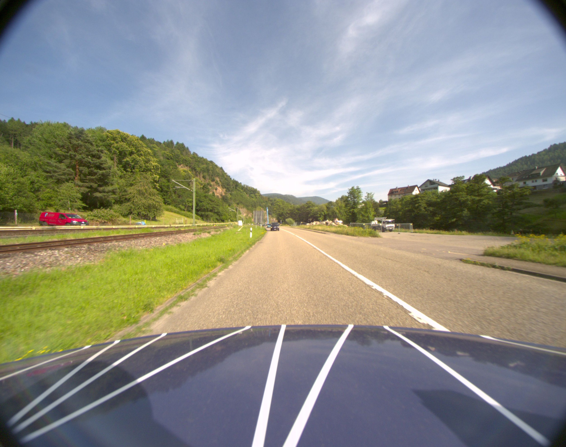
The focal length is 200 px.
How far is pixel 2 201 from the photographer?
17.0 meters

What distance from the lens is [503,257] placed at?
7026mm

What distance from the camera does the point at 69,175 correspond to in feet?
125

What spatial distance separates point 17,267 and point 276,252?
9100 mm

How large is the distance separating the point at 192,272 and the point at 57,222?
31129 mm

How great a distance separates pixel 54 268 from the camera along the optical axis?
5530 mm

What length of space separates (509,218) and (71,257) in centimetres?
9618

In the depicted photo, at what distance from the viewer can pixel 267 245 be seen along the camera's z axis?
15.5m

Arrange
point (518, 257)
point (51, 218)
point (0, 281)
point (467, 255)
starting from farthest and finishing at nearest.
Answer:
point (51, 218)
point (467, 255)
point (518, 257)
point (0, 281)

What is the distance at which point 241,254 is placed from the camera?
1048 centimetres

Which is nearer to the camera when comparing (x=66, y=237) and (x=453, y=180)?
(x=66, y=237)

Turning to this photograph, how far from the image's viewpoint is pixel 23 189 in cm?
2494

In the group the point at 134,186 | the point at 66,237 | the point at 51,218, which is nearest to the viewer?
the point at 66,237

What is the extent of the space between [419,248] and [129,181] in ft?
236

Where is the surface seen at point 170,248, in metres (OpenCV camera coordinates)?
(-6.08, 1.21, 10.64)

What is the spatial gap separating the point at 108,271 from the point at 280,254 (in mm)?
7033

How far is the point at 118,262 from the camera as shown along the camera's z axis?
7.03 metres

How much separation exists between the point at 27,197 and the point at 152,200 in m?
26.2

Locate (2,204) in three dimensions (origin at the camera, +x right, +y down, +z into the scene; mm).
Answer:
(-24031, -1819, 16989)

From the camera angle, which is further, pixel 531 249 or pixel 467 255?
pixel 467 255

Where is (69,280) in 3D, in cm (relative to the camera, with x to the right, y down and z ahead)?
(-559, 142, 518)

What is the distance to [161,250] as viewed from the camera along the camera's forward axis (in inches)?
391

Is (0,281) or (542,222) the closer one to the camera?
(0,281)
